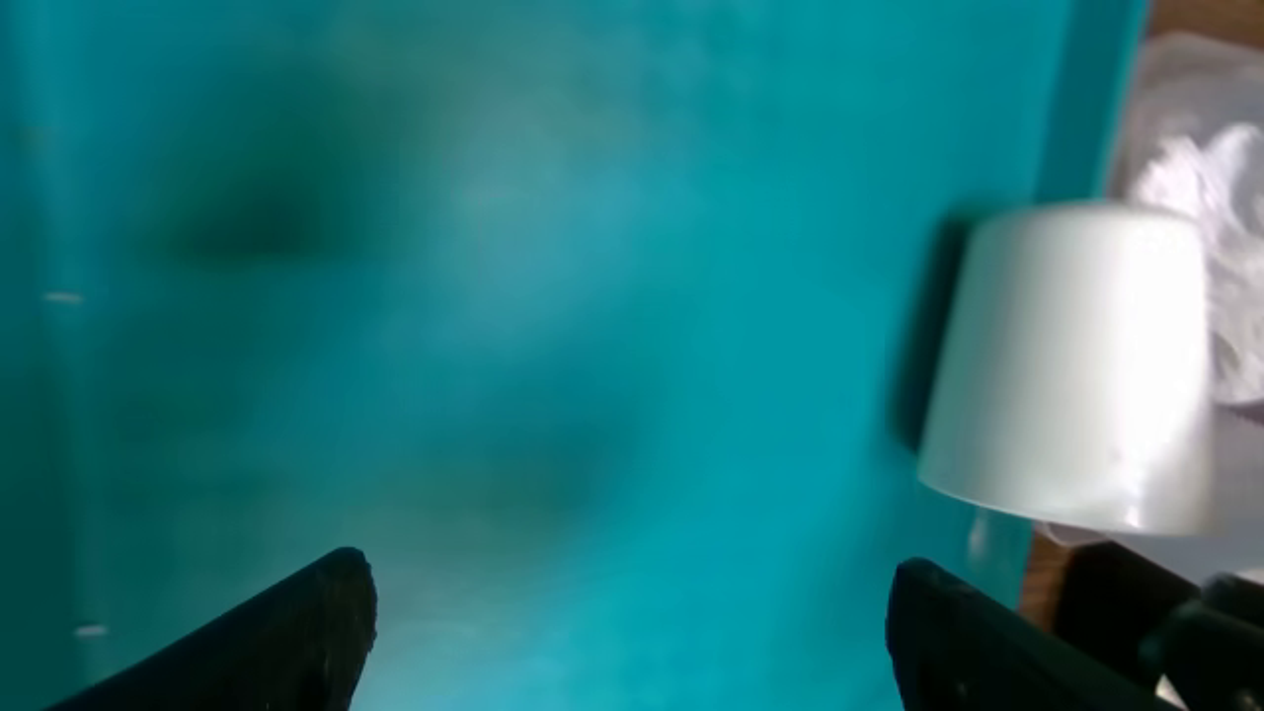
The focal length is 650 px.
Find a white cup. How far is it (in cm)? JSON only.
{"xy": [1069, 421], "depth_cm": 17.4}
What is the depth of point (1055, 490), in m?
0.174
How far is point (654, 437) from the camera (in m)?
0.187
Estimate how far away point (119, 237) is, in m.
0.132
